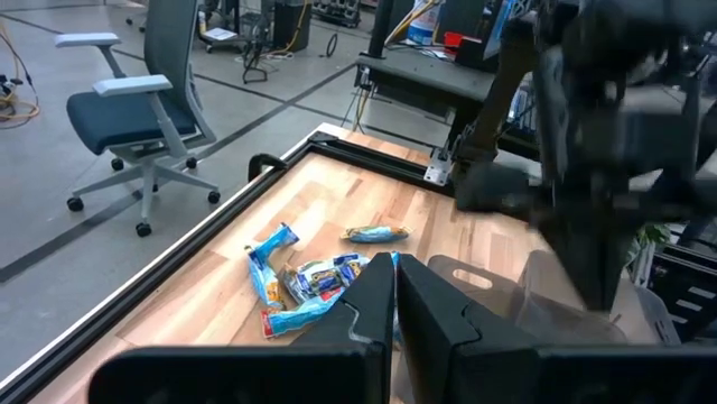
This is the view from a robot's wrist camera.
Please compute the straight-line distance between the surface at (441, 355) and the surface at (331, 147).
27.5 in.

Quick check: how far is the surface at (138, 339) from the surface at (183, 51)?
50.9 in.

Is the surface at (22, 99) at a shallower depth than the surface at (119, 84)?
No.

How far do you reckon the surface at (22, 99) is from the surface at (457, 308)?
122.0 in.

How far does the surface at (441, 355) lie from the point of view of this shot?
2.5 in.

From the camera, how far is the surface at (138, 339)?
15.7 in.

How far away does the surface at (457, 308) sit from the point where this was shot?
2.8 in.

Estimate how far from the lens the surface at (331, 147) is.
29.2 in.

